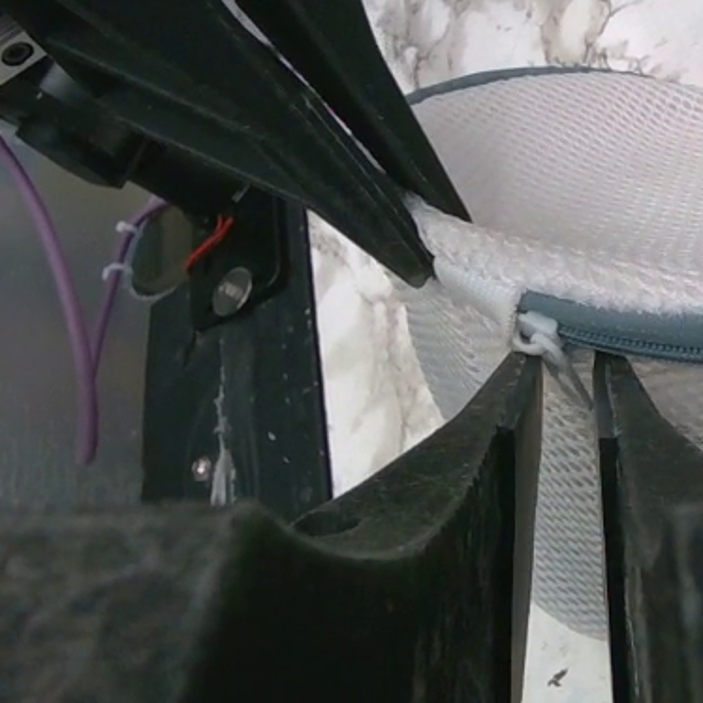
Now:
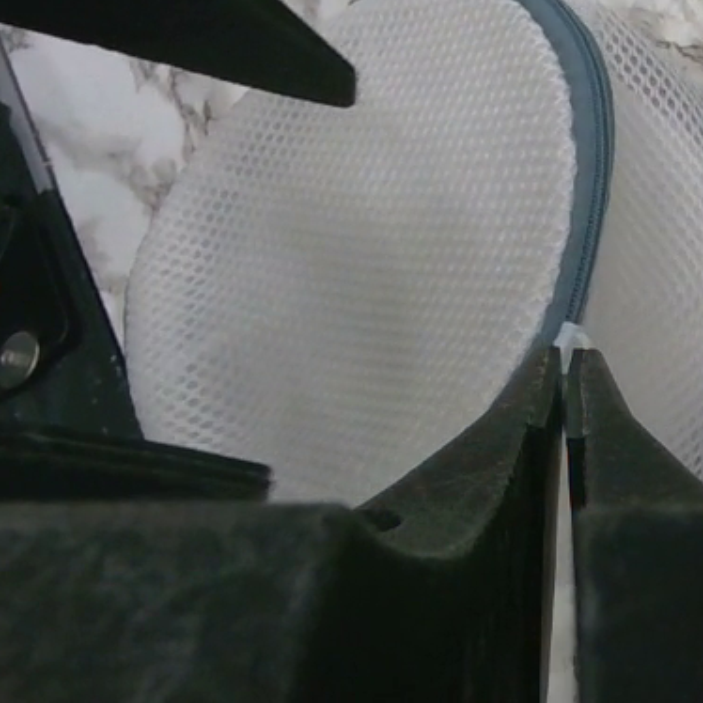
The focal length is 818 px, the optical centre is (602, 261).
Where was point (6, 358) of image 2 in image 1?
[224, 288]
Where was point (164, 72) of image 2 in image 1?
[412, 55]
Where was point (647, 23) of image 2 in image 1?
out of view
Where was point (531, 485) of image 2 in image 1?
on the gripper
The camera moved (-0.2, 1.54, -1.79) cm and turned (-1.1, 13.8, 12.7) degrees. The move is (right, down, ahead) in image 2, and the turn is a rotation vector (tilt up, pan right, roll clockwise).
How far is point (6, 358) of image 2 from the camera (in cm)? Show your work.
Match in image 1: (224, 288)
Lens distortion: too large to triangulate
Estimated depth ~ 42.9 cm
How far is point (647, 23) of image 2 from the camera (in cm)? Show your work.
Match in image 1: out of view, so can't triangulate
Estimated depth ~ 35.7 cm
